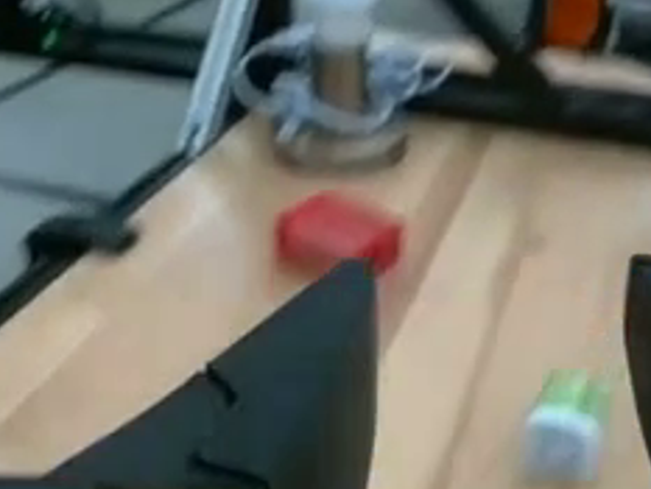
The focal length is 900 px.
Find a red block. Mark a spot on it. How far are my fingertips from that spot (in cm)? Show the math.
Where the fingertips would meet: at (500, 292), depth ≈ 10.9 cm
Red block: at (336, 230), depth ≈ 47.9 cm
Forward = object depth − fingertip depth = 47.9 − 10.9 = 37.0 cm
Right of the fingertips ≈ -5.1 cm
Down from the fingertips ≈ 3.0 cm
Distance = √(forward² + right² + down²) = √(37.0² + (-5.1)² + 3.0²) = 37.5 cm
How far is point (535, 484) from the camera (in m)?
0.357
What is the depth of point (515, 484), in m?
0.357
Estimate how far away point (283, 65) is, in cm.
66.4
